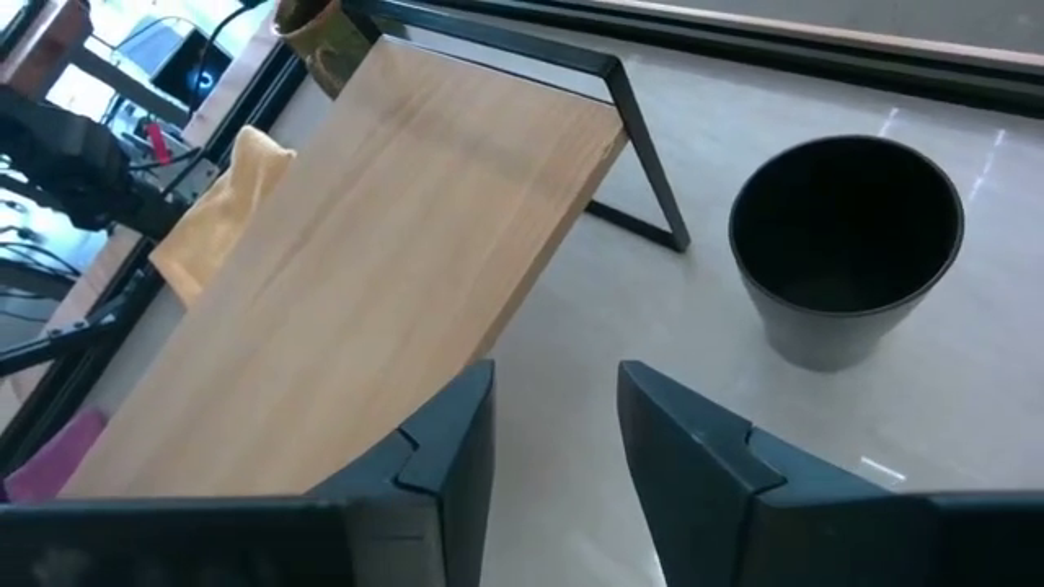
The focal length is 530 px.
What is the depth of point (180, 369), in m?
0.31
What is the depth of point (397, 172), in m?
0.29
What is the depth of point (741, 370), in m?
0.32
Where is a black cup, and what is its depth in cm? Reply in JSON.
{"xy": [847, 245], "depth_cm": 27.1}
